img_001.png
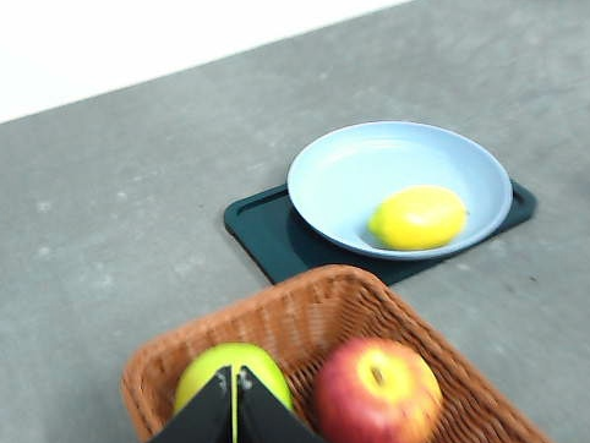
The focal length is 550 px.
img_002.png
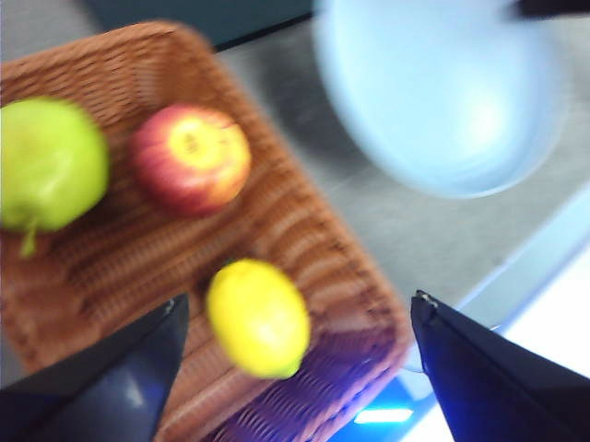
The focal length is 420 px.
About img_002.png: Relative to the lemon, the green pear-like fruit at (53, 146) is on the left in the image.
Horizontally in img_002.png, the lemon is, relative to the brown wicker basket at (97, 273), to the right.
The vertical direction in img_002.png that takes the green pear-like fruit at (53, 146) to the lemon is down.
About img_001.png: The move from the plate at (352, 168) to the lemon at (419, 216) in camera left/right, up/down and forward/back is 27 millimeters to the right, 67 millimeters down and 137 millimeters back.
